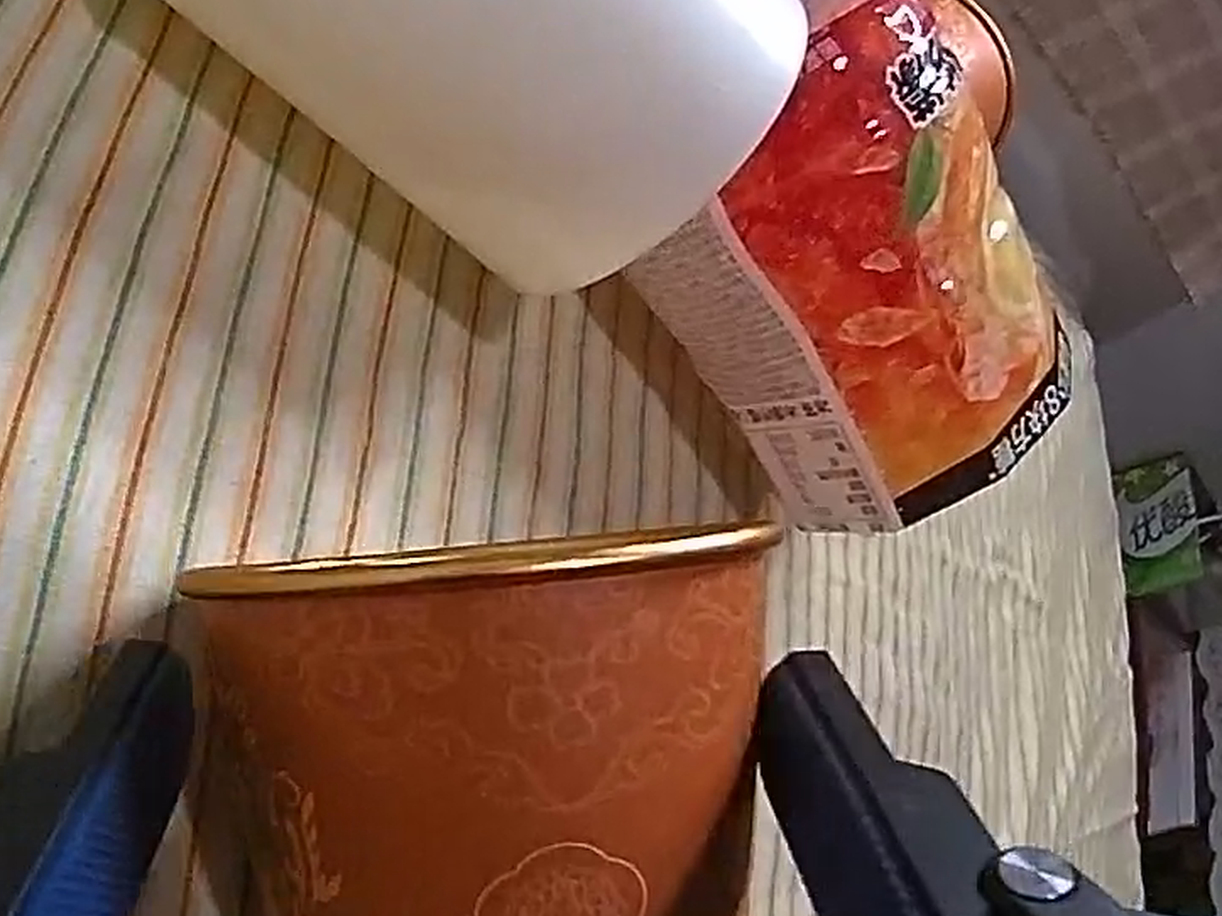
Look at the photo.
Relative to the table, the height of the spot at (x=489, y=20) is 4.9 centimeters.
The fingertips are 2.6 centimeters off the table.
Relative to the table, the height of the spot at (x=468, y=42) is 4.5 centimeters.
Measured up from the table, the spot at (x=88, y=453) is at 0.0 centimeters.
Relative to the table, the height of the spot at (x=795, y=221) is 5.3 centimeters.
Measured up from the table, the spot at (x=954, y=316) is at 6.6 centimeters.
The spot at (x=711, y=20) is 6.7 centimeters above the table.
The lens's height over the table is 12.8 centimeters.
